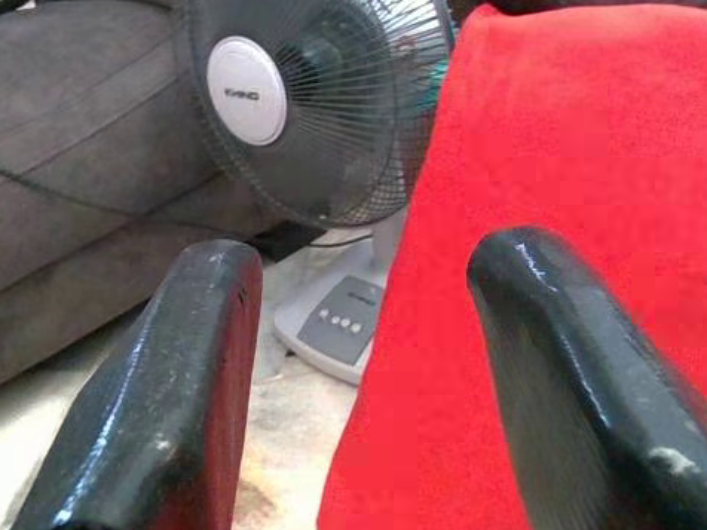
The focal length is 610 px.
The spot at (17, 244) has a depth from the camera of 64 cm.
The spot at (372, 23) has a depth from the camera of 49 cm.
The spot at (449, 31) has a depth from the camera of 46 cm.
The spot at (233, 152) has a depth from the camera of 61 cm.
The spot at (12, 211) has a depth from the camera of 62 cm.
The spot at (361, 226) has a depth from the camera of 62 cm.
